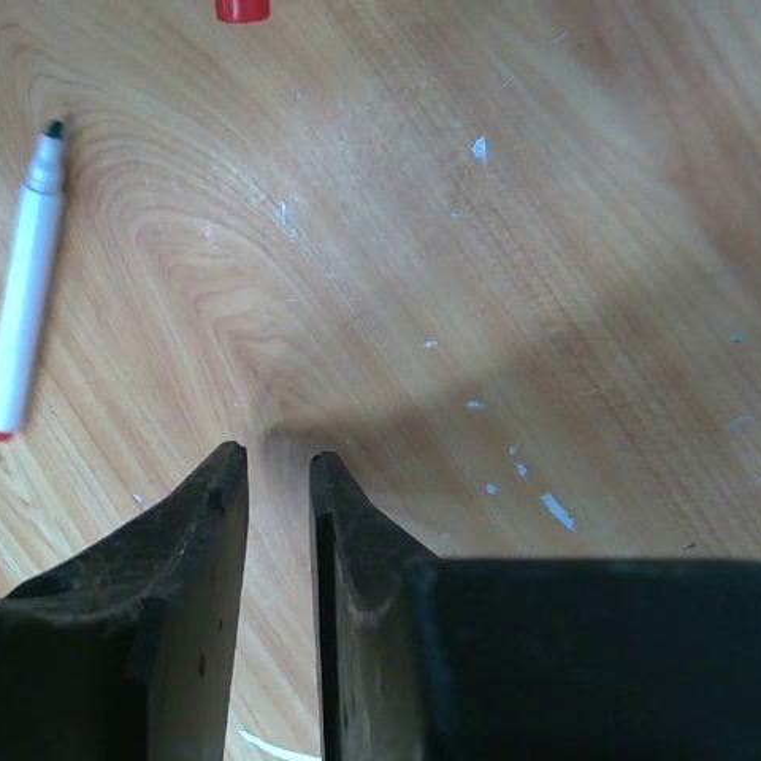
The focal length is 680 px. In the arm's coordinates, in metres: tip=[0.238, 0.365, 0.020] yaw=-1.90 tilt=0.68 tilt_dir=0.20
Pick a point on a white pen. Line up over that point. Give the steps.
White pen: pixel (42, 191)
Spot straight below the gripper: (288, 448)
Offset right in the picture: about -0.060 m
Offset up in the picture: about 0.057 m
Picture right, in the arm's axes = (cos(yaw), sin(yaw)) = (cos(-1.90), sin(-1.90)) = (-0.323, -0.946)
Picture up, in the arm's axes = (-sin(yaw), cos(yaw)) = (0.946, -0.323)
Move = offset right * picture right + offset up * picture up = -0.060 * (-0.323, -0.946) + 0.057 * (0.946, -0.323) = (0.073, 0.038) m
Target = tip + move = (0.238, 0.365) + (0.073, 0.038) = (0.311, 0.403) m
Distance to move = sqrt(0.073^2 + 0.038^2) = 0.082 m
Lined up to begin with (within 0.02 m)? 0.082 >= 0.02, so no
